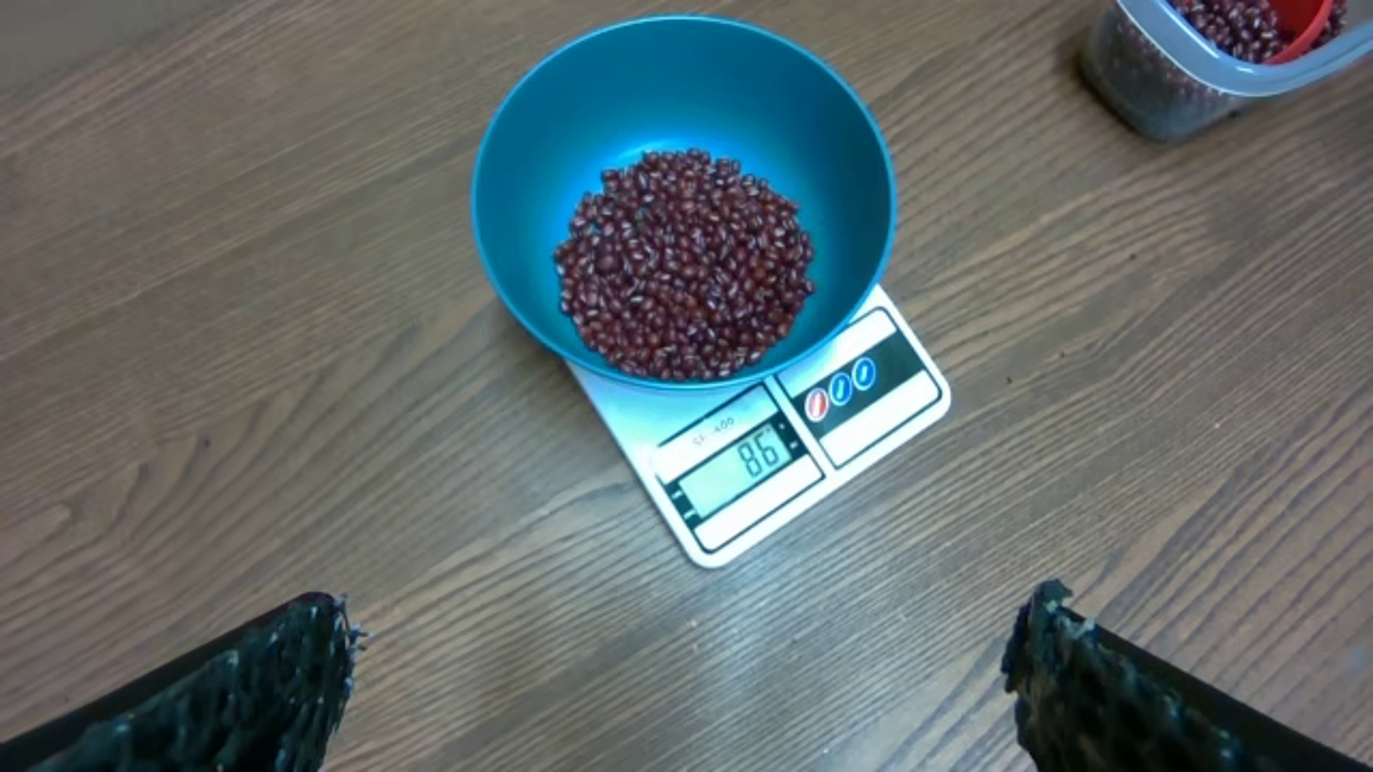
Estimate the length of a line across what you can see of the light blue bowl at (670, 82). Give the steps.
Real span ≈ 16.8 cm
Edges: (473, 202), (895, 202)
Apparent span = 895 - 473 = 422 px
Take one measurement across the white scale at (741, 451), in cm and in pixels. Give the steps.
Real span ≈ 15.2 cm
Edges: (638, 472), (898, 310)
Apparent span = √((898 - 638)² + (472 - 310)²) = 306 px
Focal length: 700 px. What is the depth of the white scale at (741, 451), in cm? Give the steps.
Depth = focal length × real span / apparent span = 700 × 15.2 / 306 = 34.8 cm
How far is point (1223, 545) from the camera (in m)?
0.339
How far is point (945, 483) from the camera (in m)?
0.346
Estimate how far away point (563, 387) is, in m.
0.357
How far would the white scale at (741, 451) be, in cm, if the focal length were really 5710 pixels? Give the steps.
Depth = focal length × real span / apparent span = 5710 × 15.2 / 306 = 283.6 cm
